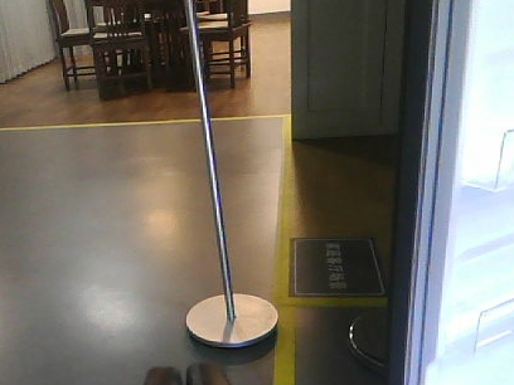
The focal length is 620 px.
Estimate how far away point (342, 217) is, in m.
2.40
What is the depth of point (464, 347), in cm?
105.2
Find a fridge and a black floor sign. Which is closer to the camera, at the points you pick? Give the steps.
Fridge: at (496, 253), depth ≈ 102.2 cm
Black floor sign: at (329, 266), depth ≈ 205.7 cm
Depths: 102.2 < 205.7
Answer: fridge
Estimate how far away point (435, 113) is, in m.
0.83
